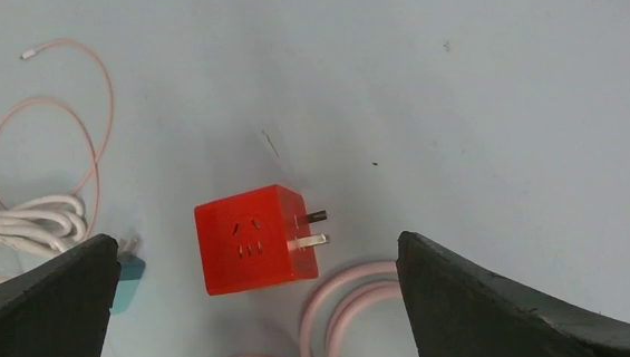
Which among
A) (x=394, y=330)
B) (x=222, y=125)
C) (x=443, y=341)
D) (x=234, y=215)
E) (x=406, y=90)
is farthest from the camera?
(x=222, y=125)

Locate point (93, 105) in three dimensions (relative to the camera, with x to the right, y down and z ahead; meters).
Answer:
(-0.200, -0.066, 0.413)

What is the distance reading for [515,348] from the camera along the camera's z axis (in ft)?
0.281

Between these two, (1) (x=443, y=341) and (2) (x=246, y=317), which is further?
(2) (x=246, y=317)

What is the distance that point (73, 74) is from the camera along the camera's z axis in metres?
0.426

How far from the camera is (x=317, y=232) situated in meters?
0.339

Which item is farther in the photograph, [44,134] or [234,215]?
[44,134]

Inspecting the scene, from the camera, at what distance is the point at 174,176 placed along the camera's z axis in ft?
1.241

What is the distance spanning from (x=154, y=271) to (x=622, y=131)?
33.0cm

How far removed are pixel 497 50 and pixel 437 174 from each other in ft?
0.295

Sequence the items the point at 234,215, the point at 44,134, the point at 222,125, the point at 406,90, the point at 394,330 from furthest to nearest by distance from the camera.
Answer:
the point at 44,134 → the point at 222,125 → the point at 406,90 → the point at 394,330 → the point at 234,215

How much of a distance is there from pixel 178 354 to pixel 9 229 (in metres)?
0.185

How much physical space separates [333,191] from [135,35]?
0.231 m

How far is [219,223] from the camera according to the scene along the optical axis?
0.295 meters

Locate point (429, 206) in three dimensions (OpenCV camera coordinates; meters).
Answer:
(0.074, 0.019, 0.324)

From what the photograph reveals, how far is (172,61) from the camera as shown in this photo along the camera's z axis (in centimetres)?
39.8

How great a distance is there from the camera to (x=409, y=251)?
0.470 ft

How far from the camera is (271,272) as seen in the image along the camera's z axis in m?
0.281

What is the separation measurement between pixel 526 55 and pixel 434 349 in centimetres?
25.8

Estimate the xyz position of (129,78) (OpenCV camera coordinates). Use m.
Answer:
(-0.163, -0.088, 0.407)

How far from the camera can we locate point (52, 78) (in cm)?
43.2

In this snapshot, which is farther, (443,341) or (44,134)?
(44,134)

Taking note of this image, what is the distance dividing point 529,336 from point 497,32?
291 mm
